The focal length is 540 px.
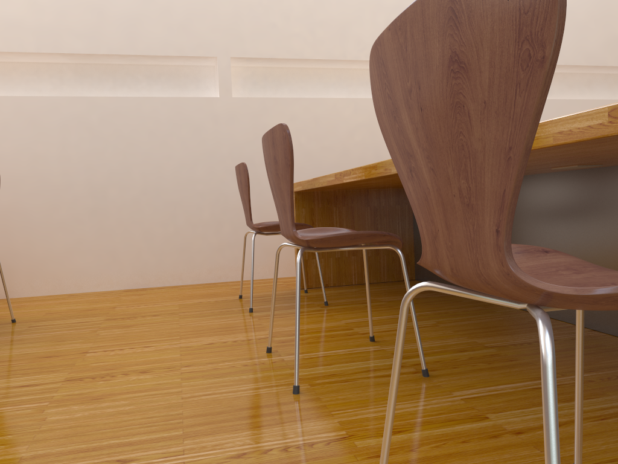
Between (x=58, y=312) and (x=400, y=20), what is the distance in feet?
8.35

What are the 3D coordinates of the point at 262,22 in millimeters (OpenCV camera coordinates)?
(-309, -1386, 3537)

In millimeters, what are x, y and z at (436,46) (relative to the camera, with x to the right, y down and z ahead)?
(130, -189, 547)

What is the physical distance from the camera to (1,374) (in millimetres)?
1643

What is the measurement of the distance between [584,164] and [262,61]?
8.33 feet

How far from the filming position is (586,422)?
1.11 metres

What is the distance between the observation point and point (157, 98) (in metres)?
3.39

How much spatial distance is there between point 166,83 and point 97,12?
1.89 feet

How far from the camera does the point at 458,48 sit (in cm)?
51

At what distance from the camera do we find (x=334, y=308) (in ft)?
8.07

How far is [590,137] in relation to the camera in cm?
86

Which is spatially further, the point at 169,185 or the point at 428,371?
the point at 169,185

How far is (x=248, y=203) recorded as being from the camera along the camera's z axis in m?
2.52

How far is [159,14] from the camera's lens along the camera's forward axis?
338cm

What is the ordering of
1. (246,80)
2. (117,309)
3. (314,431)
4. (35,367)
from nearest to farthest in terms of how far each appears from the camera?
(314,431) < (35,367) < (117,309) < (246,80)

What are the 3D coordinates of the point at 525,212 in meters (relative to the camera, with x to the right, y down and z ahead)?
(0.88, -0.08, 2.18)

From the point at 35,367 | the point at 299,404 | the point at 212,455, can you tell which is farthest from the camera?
the point at 35,367

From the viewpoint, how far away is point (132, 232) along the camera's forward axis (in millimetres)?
3385

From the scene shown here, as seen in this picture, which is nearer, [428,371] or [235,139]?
[428,371]

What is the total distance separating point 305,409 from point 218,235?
2.37 metres

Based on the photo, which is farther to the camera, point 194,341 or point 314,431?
point 194,341

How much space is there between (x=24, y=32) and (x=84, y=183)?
95 cm

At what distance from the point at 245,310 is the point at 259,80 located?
6.25 feet
